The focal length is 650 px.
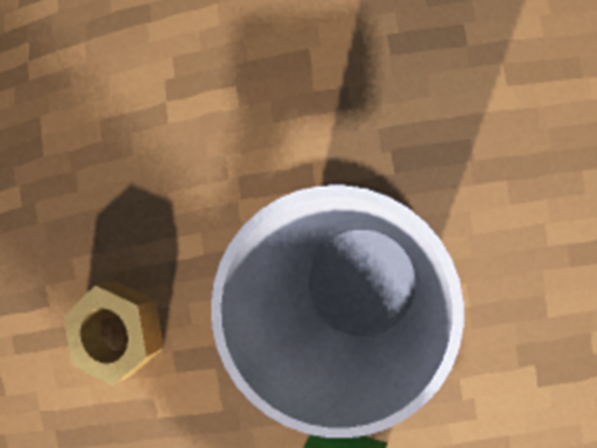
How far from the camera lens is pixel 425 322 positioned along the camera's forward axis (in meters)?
0.219

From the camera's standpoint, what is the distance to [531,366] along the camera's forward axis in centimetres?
26.0

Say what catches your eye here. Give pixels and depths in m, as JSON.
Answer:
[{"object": "nut", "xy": [92, 337], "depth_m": 0.286}, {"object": "cup", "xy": [336, 312], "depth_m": 0.271}]

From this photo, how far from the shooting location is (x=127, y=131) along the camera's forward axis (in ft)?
0.958

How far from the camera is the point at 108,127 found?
0.294 metres
